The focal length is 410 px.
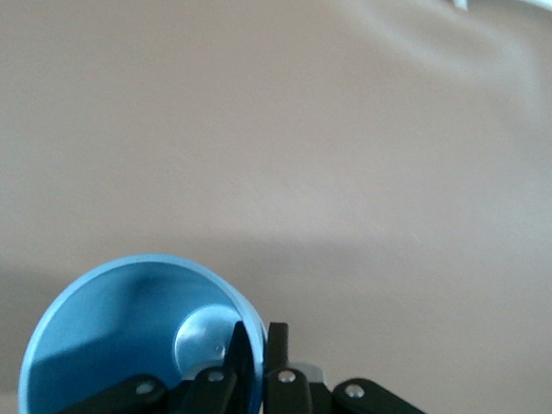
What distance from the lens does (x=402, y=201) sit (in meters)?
0.393

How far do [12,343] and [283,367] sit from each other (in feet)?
0.705

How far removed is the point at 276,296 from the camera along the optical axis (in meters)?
0.333

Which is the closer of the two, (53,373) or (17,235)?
(53,373)

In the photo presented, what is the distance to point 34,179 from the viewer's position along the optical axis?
266mm

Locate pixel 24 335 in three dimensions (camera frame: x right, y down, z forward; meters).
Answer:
(-0.159, 0.081, 0.260)

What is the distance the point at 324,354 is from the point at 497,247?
24.2 cm

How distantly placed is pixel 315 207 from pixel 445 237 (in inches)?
6.14

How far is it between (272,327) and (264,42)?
0.838 feet

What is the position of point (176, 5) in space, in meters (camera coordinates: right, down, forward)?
(-0.075, -0.152, 0.309)

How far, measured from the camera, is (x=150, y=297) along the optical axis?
0.175m

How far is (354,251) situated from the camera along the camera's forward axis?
14.45 inches

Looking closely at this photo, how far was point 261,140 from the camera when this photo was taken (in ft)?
1.094

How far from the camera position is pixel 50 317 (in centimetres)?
13.6

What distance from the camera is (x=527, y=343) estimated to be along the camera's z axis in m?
0.464

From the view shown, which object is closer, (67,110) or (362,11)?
(67,110)

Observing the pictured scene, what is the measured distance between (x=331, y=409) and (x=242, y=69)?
278mm

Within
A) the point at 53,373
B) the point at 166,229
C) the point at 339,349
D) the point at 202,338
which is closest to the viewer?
the point at 53,373

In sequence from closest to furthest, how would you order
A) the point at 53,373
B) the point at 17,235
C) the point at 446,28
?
the point at 53,373 → the point at 17,235 → the point at 446,28

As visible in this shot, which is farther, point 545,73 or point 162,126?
point 545,73

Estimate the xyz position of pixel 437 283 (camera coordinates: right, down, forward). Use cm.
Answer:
(16.4, 7.8, 40.8)

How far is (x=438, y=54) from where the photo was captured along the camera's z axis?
0.409 metres
